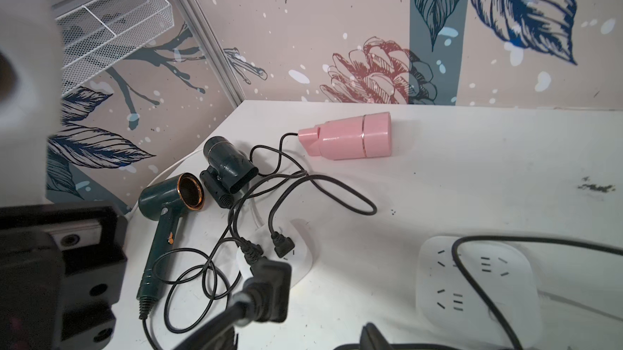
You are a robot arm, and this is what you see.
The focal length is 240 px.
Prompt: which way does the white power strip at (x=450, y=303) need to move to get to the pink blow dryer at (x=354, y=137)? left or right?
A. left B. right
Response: A

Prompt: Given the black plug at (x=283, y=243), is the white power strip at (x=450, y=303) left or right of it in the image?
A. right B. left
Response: A

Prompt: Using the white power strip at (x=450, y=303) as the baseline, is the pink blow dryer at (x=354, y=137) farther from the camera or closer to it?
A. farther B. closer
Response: A

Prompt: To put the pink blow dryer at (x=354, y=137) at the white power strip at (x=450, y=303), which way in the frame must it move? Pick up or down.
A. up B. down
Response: B

